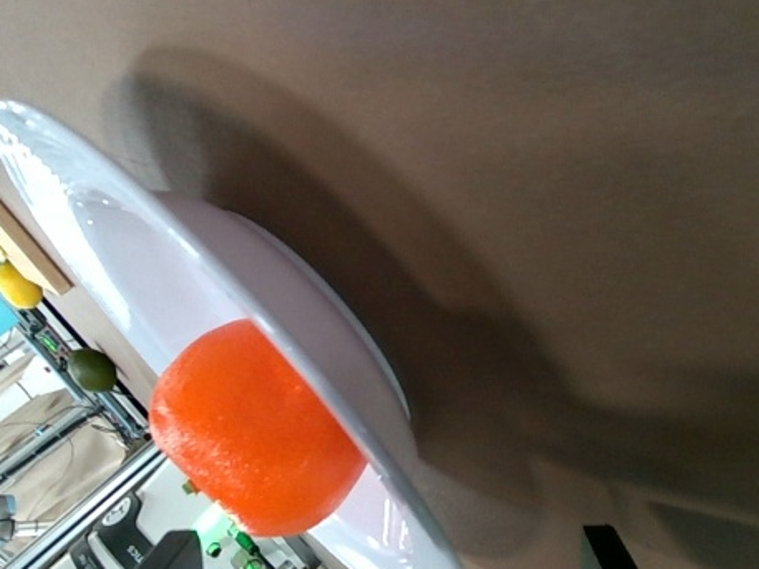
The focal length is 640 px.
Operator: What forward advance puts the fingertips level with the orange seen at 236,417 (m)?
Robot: 0.021 m from the fingertips.
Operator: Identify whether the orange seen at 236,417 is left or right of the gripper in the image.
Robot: Confirmed: left.
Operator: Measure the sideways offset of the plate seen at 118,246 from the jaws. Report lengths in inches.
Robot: 4.1 in to the left, more or less.
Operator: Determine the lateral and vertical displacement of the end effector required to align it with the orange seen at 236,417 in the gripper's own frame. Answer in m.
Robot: Move 0.046 m to the left and 0.025 m up.
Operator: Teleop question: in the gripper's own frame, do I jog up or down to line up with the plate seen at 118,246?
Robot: In the gripper's own frame, the vertical direction toward the plate seen at 118,246 is up.
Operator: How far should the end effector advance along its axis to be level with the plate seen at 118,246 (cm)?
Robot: About 7.7 cm.
